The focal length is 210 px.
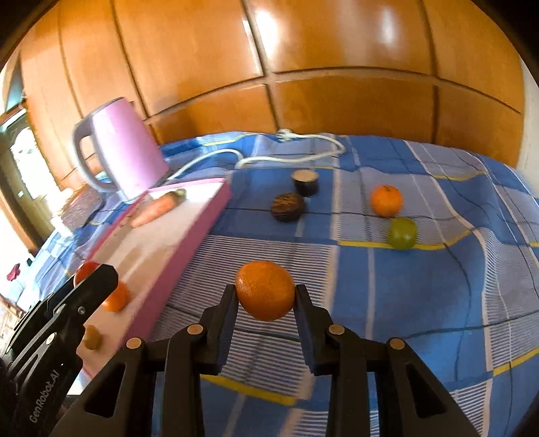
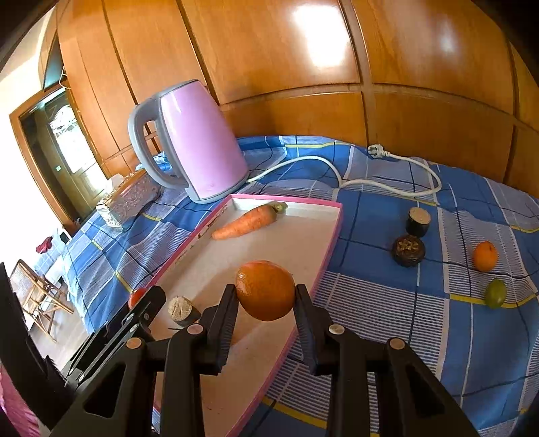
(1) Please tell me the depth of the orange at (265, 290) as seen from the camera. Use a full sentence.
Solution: Looking through the camera, the orange at (265, 290) is about 106 millimetres away.
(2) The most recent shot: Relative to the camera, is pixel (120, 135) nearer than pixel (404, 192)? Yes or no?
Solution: No
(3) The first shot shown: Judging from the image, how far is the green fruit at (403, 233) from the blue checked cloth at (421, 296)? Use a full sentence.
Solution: The segment joining the green fruit at (403, 233) and the blue checked cloth at (421, 296) has a length of 64 millimetres.
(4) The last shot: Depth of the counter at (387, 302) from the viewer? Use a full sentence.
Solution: The counter at (387, 302) lies at roughly 178 millimetres from the camera.
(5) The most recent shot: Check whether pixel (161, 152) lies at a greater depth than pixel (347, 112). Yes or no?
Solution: Yes
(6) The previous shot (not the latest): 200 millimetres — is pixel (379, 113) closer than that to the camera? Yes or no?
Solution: No
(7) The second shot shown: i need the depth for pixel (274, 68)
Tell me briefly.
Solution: The distance between the lens and pixel (274, 68) is 353 millimetres.
